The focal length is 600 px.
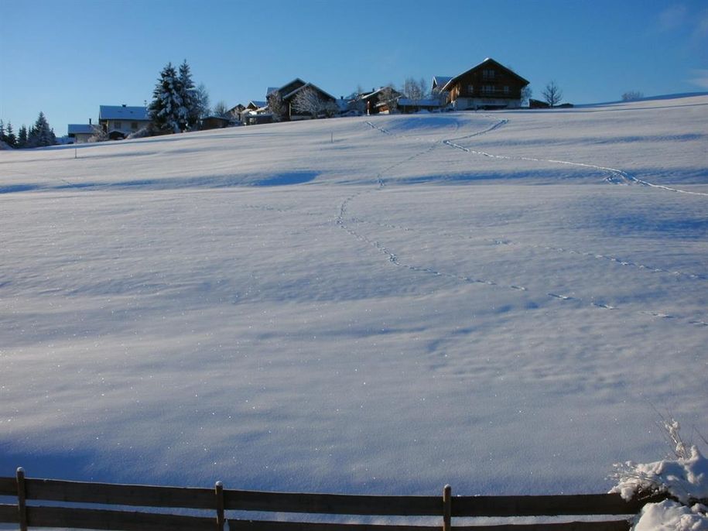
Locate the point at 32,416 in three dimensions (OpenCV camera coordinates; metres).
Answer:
(-3.78, 1.77, 7.07)

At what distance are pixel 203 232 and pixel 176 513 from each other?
11876mm

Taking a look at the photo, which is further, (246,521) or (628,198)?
(628,198)

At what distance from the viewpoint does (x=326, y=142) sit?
37.2 metres

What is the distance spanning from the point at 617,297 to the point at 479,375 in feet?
14.6

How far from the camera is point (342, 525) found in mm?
4258

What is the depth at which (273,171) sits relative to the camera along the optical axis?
90.2 feet

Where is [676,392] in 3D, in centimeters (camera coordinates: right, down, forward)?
(404, 159, 755)

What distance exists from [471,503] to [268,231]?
13.3 metres

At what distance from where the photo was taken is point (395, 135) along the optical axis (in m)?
38.5

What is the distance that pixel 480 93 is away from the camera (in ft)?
243

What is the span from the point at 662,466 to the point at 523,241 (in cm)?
1136

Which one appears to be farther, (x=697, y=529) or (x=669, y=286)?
(x=669, y=286)

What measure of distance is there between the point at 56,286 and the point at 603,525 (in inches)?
454

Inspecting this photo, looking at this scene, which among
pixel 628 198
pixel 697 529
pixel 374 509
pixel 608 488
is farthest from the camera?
pixel 628 198

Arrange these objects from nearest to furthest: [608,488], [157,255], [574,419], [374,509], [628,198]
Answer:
[374,509]
[608,488]
[574,419]
[157,255]
[628,198]

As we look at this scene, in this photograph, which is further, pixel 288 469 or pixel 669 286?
pixel 669 286

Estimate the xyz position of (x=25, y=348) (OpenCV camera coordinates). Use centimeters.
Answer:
(-509, 129, 935)

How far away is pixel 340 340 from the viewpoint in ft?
30.9

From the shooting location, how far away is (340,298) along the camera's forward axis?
11.5 meters

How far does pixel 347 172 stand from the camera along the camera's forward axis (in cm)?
2692

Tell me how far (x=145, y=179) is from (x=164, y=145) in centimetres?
1673

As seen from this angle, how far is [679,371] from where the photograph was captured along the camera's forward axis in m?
8.12
